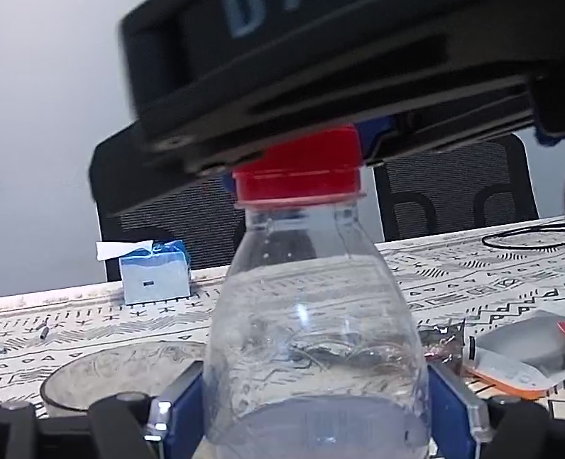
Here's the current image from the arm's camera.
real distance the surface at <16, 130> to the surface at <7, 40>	0.39 m
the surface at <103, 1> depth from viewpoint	1.96 m
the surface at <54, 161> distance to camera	1.92 m
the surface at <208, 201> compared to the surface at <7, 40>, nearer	The surface at <208, 201>
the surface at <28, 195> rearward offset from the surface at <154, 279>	1.05 m
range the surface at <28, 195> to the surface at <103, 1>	0.84 m
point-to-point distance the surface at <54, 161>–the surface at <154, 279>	1.32 m
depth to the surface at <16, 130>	1.88 m
